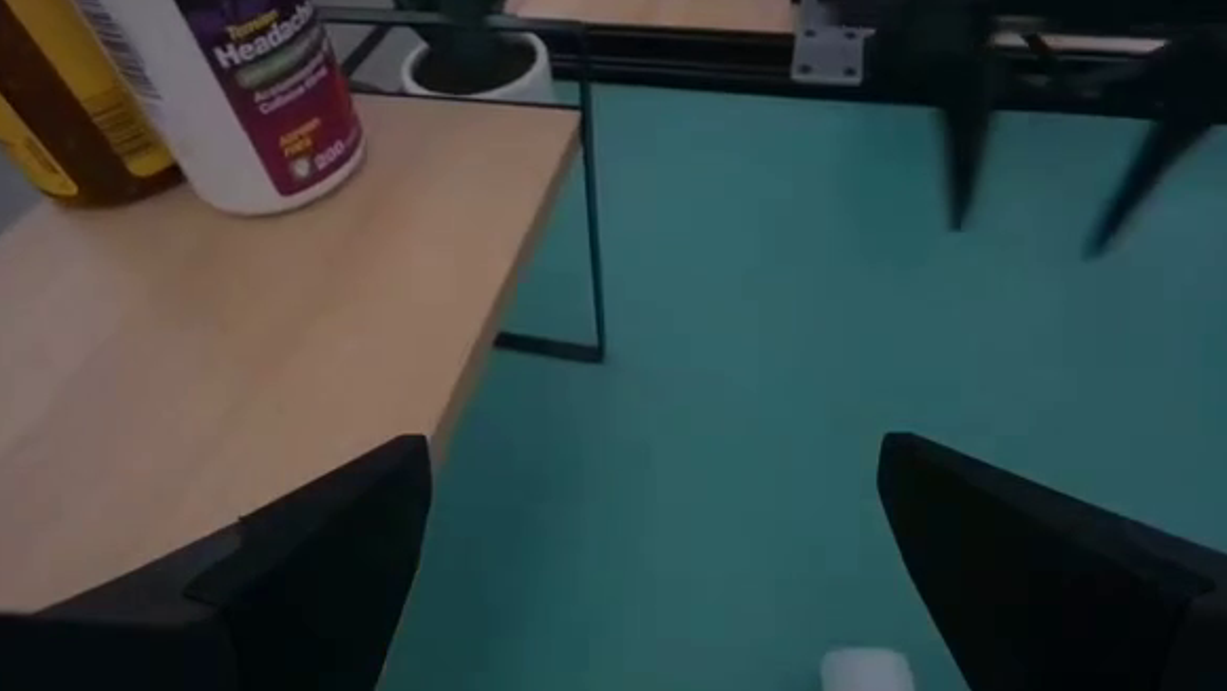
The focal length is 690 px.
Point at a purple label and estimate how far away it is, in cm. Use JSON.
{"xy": [243, 1], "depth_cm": 19.0}
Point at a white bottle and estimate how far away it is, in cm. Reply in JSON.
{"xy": [212, 34], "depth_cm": 19.1}
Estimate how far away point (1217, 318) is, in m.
0.35
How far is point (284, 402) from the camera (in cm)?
18.7
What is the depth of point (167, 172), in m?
0.25
